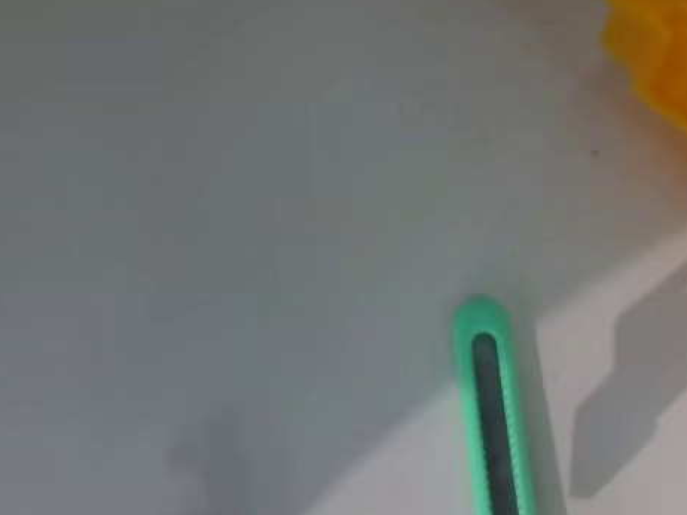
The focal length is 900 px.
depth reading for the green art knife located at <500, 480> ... 22.8cm
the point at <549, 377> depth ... 23.7cm
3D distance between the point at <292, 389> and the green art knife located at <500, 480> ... 5.9cm
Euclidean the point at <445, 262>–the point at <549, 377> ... 4.1cm
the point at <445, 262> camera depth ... 24.5cm
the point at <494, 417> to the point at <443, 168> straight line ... 7.0cm
